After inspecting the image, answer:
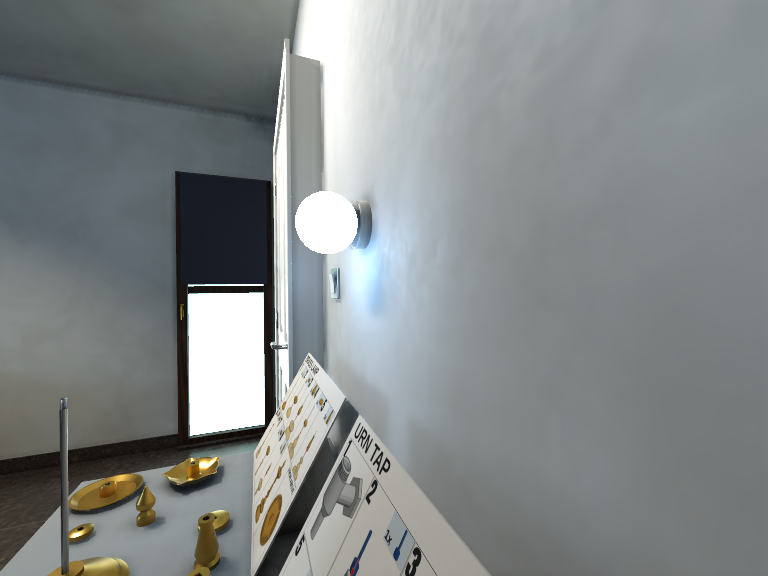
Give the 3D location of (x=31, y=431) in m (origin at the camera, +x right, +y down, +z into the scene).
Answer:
(-2.436, 0.992, 2.237)

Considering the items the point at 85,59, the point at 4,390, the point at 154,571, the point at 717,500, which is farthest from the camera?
the point at 4,390

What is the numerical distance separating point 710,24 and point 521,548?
382 millimetres

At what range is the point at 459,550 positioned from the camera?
23.1 centimetres

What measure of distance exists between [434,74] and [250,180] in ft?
8.53

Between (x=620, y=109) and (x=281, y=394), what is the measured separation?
182.7 centimetres

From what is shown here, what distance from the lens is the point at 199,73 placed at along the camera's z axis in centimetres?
220.0

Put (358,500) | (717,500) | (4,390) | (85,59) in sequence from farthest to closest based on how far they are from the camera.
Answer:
(4,390) > (85,59) > (358,500) > (717,500)

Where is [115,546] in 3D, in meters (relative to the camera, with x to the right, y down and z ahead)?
(-0.472, 0.454, 0.569)

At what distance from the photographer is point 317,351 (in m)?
1.12

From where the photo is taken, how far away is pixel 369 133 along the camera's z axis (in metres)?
0.65

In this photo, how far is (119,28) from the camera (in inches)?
71.48

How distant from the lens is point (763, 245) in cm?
14.6

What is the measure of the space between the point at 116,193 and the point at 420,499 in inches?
120.95

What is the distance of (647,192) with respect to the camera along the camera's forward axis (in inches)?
7.44

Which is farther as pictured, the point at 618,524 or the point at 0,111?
the point at 0,111

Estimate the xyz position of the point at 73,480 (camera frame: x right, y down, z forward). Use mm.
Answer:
(-2018, 1251, 2104)

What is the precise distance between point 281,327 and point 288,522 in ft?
4.04

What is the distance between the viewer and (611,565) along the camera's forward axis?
0.691 ft

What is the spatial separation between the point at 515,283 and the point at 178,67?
2777 mm

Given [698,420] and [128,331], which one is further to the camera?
[128,331]

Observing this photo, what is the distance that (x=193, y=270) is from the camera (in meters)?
2.50

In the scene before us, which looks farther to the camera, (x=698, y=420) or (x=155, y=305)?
(x=155, y=305)
